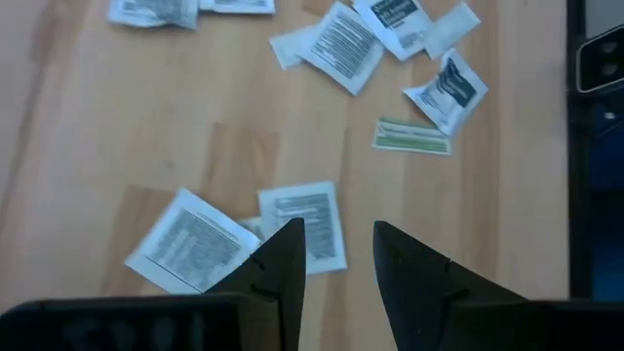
Would nudging the green-and-white strip a little to the left in the camera's view make the gap between the green-and-white strip and the gripper larger or smaller? smaller
Is a leftward sweep from the image centre the one that risks meeting the white packet near (447, 98)? no
In the camera's view, which way, left or right, should the green-and-white strip be pushed to move it away from the gripper? right
If this photo were printed on thin paper, held up to a light and viewed from the back, on which side would the white packet near (447, 98) be: left or right? left
